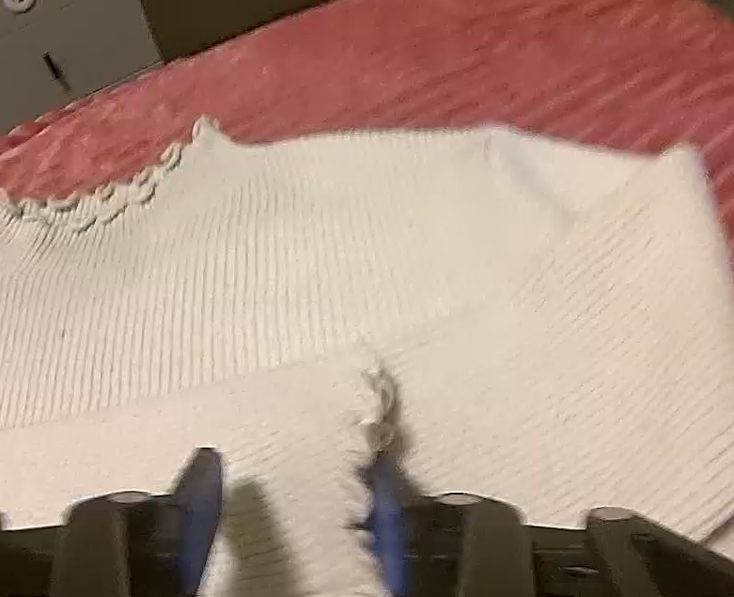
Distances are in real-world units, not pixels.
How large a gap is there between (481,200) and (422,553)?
17.4cm

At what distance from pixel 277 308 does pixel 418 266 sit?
0.049 m

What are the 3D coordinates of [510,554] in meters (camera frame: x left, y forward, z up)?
(-0.019, 0.083, -0.032)

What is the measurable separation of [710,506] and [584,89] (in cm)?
21.3

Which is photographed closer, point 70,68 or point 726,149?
point 726,149

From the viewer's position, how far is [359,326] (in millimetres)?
221

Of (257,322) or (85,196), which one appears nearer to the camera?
(257,322)

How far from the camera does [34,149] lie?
1.228 ft

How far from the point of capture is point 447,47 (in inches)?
14.15

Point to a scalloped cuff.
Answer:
[378, 411]

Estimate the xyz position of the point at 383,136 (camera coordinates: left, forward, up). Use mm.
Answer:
(-8, 293, 69)

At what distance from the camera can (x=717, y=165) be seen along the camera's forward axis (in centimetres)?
24.7

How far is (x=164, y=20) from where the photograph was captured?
4.834 ft

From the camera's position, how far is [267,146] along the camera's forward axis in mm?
308

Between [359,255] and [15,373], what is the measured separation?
135 millimetres

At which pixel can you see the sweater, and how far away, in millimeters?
[190,306], 244 millimeters

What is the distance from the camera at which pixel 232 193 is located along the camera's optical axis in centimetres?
28.7

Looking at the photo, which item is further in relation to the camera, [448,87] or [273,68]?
[273,68]

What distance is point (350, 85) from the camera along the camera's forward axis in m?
0.346
